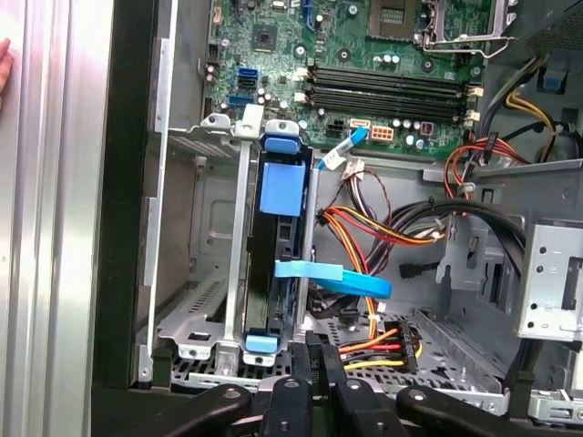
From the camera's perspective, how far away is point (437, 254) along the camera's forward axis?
1.125ft

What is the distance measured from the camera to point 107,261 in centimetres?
17.2

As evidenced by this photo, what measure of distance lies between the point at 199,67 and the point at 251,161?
152 millimetres

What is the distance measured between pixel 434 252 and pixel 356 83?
173 mm

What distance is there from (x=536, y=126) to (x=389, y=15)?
169 mm

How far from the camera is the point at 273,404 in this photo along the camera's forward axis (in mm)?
99

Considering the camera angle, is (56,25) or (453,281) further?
(56,25)

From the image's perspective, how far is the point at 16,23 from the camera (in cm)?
32.4

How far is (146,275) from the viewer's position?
17.9cm

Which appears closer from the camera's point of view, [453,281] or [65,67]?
[453,281]

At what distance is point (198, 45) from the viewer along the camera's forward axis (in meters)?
0.290

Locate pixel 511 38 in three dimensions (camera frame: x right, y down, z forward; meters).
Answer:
(0.179, -0.151, 0.290)

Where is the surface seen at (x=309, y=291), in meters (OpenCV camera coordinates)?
(0.014, 0.054, 0.282)

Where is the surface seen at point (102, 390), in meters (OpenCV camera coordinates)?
(-0.094, 0.083, 0.177)

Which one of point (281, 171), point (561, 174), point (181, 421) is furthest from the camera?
point (561, 174)

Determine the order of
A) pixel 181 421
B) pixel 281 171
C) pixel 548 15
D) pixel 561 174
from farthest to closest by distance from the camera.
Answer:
pixel 548 15 > pixel 561 174 > pixel 281 171 > pixel 181 421

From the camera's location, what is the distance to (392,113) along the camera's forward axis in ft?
1.030

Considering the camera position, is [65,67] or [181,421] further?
[65,67]

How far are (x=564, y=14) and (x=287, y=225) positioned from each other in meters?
0.238

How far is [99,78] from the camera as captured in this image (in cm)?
33.2

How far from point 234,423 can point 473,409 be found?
6.6 centimetres

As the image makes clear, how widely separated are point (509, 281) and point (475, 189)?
0.088 metres

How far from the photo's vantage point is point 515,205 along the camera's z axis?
25.5 cm
